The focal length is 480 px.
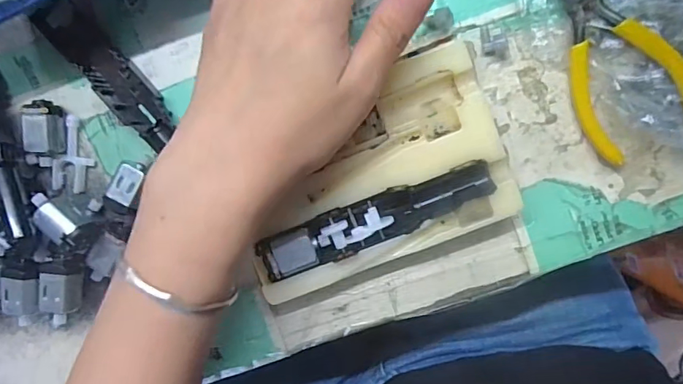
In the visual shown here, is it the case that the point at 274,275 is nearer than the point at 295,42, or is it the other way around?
the point at 295,42

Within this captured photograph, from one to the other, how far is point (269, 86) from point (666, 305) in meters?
0.771

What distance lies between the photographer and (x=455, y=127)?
0.766 feet

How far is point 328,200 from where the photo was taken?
241 millimetres

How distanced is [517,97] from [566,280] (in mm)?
202

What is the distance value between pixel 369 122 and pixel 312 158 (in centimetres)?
5.5

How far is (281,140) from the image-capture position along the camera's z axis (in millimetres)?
186

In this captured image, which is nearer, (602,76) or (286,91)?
(286,91)

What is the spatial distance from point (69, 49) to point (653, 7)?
287mm

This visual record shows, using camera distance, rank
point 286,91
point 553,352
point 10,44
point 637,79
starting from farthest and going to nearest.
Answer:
point 553,352 → point 10,44 → point 637,79 → point 286,91

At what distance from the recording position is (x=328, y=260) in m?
0.239

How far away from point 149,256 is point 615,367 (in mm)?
322

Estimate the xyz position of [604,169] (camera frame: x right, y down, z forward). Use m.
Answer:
(0.138, -0.012, 0.249)

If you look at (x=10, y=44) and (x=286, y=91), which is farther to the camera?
(x=10, y=44)

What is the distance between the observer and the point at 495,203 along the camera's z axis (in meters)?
0.233

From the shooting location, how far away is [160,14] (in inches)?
9.85

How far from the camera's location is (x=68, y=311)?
24.6cm

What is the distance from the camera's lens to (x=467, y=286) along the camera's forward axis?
0.857 feet

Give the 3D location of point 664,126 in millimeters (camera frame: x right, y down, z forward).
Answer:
(155, -31, 228)

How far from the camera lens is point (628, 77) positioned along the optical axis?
233 mm

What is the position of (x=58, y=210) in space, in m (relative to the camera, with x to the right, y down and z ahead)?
(-0.140, 0.009, 0.235)

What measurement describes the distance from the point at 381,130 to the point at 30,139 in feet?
0.605

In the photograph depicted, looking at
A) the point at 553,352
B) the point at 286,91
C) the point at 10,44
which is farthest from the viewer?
the point at 553,352
